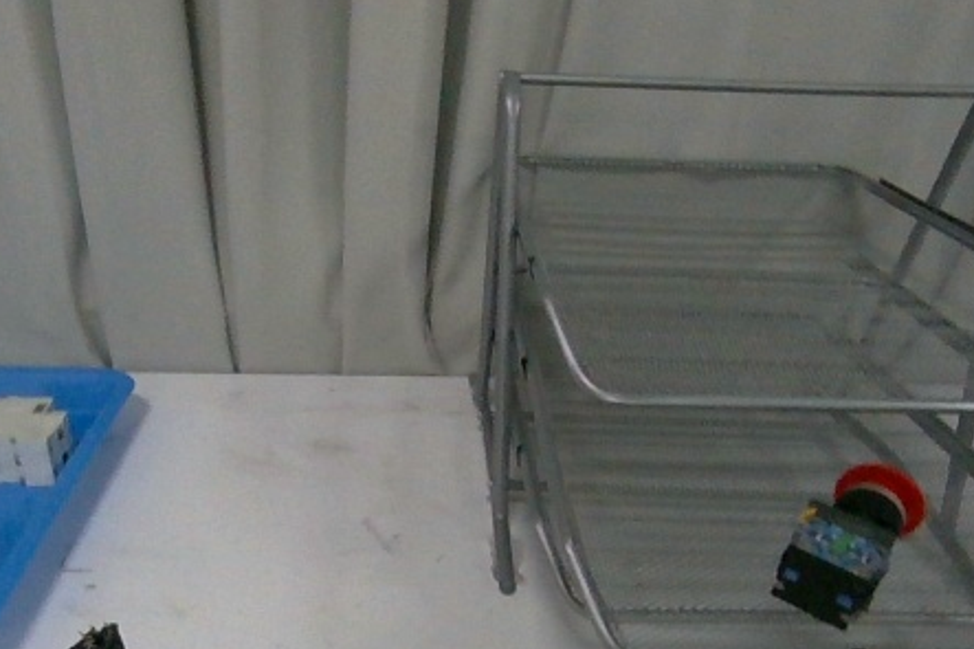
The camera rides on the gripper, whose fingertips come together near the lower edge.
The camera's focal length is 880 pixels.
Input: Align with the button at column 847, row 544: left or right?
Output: right
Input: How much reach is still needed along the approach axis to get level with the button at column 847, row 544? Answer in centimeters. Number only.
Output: 19.9
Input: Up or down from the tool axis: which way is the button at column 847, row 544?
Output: down
